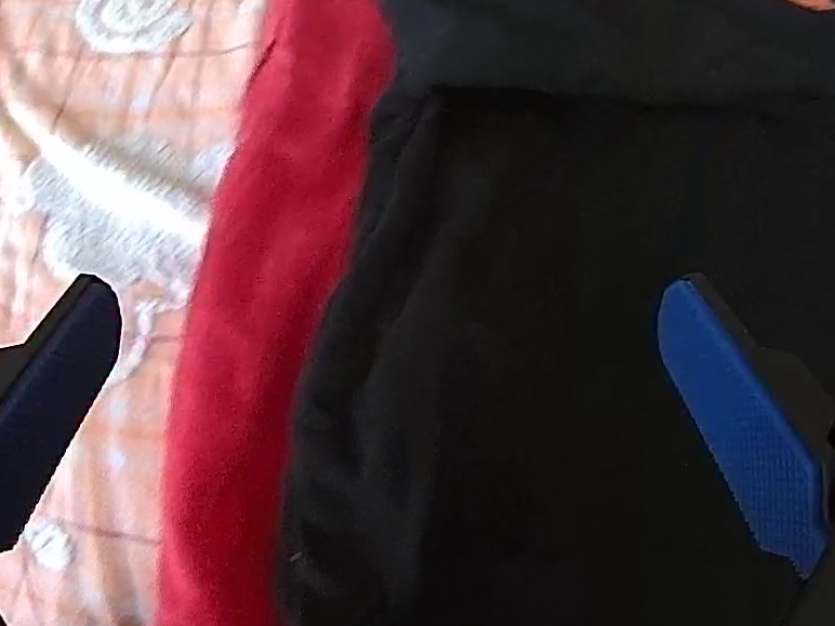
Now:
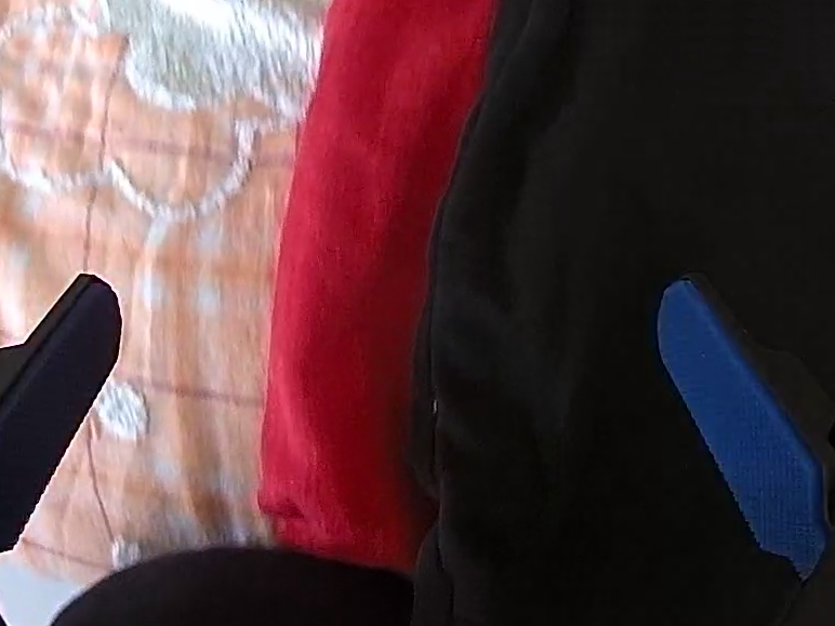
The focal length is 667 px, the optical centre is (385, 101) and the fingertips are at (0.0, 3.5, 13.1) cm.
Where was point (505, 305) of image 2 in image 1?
[355, 472]
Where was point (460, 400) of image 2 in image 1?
[315, 548]
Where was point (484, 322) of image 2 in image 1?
[336, 487]
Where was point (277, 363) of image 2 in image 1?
[166, 517]
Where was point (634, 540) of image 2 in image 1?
out of view
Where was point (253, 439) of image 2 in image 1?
[156, 574]
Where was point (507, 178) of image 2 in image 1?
[356, 365]
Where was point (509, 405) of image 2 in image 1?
[357, 556]
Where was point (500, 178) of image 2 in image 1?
[349, 365]
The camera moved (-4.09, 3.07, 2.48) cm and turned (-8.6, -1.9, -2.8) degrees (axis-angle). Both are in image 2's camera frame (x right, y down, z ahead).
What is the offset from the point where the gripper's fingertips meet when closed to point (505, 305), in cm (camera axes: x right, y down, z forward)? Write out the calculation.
In image 1: (355, 472)
Lens distortion: too large to triangulate
Estimated depth ≈ 17.2 cm
Right of the camera ≈ 3.3 cm
Down from the camera ≈ 5.5 cm
Offset = (right, down, depth) − fingertips = (3.3, 5.5, 17.2) − (0.0, 3.5, 13.1) = (3.3, 2.0, 4.1) cm
Between the fingers? no
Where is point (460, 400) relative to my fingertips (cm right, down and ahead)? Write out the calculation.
In image 1: (315, 548)
Lens distortion: too large to triangulate
Estimated depth ≈ 16.3 cm
Right of the camera ≈ 2.0 cm
Down from the camera ≈ 7.9 cm
Offset = (right, down, depth) − fingertips = (2.0, 7.9, 16.3) − (0.0, 3.5, 13.1) = (2.0, 4.4, 3.2) cm
Between the fingers? no
